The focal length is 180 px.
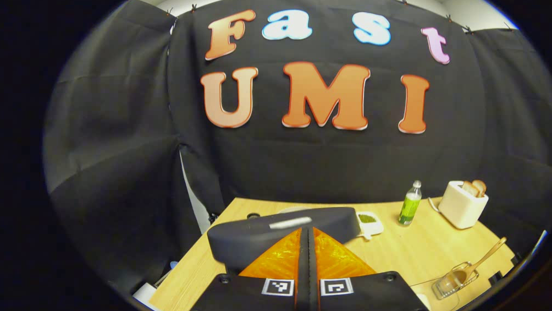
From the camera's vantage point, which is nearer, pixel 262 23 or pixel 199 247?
pixel 199 247

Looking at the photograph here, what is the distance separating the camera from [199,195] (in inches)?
41.94

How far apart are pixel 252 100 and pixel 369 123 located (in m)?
0.53

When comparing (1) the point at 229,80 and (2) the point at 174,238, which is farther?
(2) the point at 174,238

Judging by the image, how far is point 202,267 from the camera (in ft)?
1.29

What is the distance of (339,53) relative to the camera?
59.9 cm

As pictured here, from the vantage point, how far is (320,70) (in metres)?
0.64

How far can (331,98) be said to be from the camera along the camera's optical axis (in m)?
0.66

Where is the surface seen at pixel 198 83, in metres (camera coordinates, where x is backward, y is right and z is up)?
(-0.826, -0.442, 0.433)

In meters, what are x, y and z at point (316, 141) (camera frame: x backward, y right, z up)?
(-0.739, 0.176, 0.070)

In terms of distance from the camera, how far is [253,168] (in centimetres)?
86.3

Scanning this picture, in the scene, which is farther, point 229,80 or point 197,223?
point 197,223

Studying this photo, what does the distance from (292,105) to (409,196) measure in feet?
2.02

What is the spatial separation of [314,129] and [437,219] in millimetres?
720

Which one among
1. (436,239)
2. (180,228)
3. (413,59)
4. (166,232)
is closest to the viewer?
(436,239)

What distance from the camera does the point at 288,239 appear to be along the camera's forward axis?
0.421 feet

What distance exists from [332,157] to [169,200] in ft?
3.04

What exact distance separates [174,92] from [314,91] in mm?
785

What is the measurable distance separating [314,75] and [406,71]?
17.19 inches

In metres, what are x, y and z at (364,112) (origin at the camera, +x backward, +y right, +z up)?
(-0.650, 0.365, 0.207)

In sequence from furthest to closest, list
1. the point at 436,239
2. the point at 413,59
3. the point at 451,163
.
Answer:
the point at 451,163 > the point at 413,59 > the point at 436,239

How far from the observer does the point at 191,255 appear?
17.53 inches

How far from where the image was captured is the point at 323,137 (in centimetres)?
72.7
